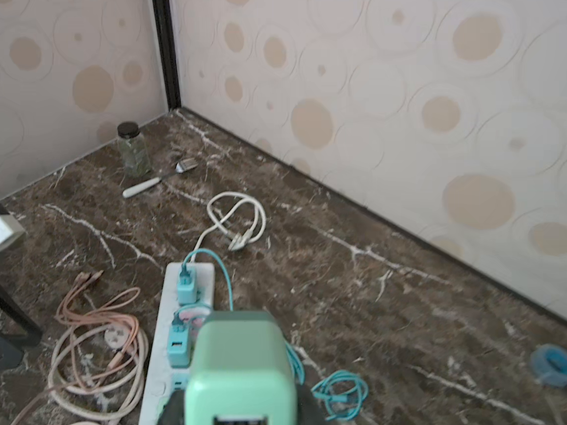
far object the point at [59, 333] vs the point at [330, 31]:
The point at [330, 31]
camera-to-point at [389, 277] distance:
0.607 metres
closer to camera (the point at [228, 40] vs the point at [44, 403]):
The point at [44, 403]
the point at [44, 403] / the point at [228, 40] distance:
0.716 metres
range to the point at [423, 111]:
0.592 metres
